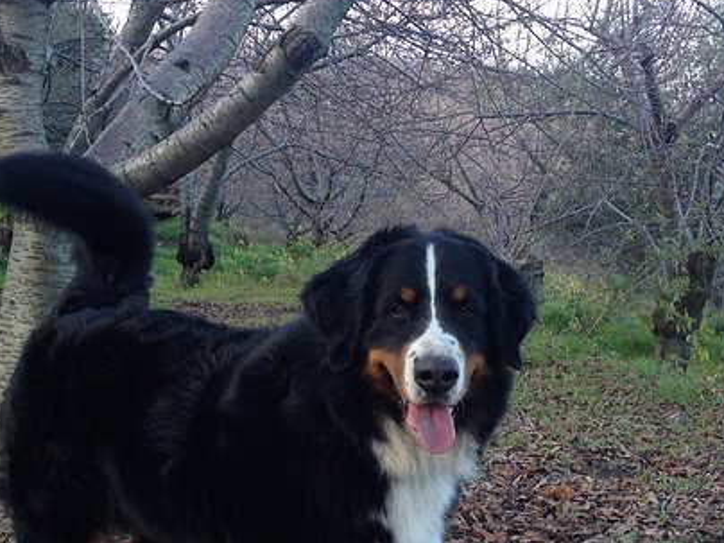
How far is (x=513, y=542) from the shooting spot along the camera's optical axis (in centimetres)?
530

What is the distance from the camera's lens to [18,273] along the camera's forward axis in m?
6.84

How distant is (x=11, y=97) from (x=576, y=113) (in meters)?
5.16

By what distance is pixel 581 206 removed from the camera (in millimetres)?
10707

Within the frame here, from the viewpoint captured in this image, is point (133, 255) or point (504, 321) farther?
point (133, 255)

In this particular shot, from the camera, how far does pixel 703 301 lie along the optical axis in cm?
1178

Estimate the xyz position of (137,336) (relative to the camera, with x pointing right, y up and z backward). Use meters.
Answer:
(-0.77, -0.22, -3.50)

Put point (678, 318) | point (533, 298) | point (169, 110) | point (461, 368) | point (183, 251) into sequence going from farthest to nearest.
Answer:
point (183, 251)
point (678, 318)
point (169, 110)
point (533, 298)
point (461, 368)

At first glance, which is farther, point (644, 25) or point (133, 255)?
point (644, 25)

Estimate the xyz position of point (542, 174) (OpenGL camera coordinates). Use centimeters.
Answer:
(204, 109, -1181)

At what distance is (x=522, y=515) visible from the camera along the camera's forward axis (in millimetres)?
5789

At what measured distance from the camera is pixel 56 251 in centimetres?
681

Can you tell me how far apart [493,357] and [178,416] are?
1.01 meters

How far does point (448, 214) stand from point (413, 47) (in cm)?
901

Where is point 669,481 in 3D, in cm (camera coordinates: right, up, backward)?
(195, -133, -652)

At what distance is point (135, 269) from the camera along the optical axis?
3.82 m

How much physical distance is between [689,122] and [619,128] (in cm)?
75

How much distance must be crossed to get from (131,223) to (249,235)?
933 inches

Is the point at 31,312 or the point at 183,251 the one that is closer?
the point at 31,312

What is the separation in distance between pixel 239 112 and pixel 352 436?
3506 millimetres

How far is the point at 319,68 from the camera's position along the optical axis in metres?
7.88

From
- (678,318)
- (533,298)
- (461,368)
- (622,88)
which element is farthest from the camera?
(678,318)

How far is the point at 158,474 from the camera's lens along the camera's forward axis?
3253 millimetres
